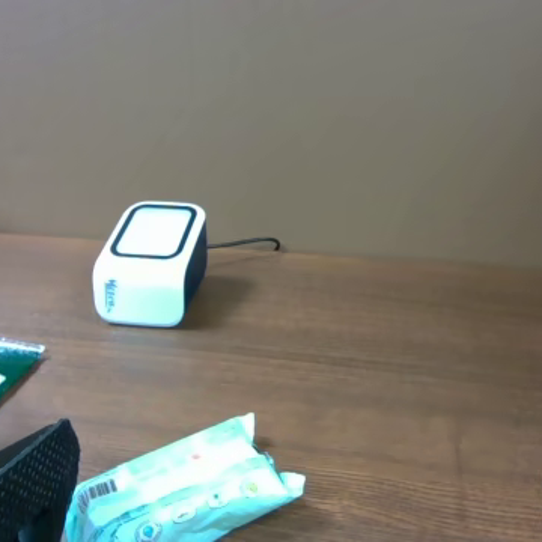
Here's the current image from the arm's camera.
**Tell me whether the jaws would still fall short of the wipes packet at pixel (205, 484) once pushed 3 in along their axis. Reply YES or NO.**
YES

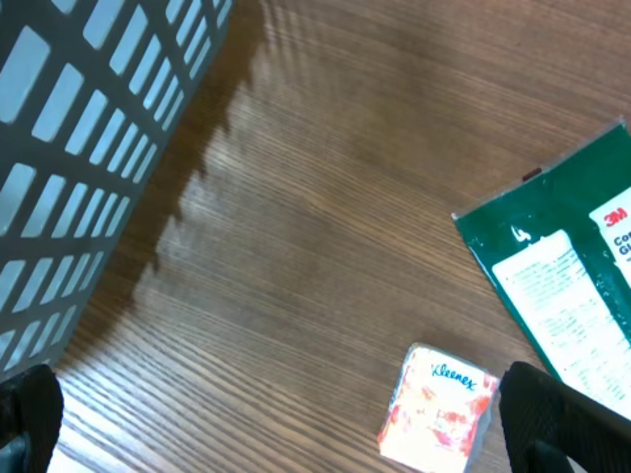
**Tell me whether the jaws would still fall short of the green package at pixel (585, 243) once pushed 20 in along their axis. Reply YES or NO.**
NO

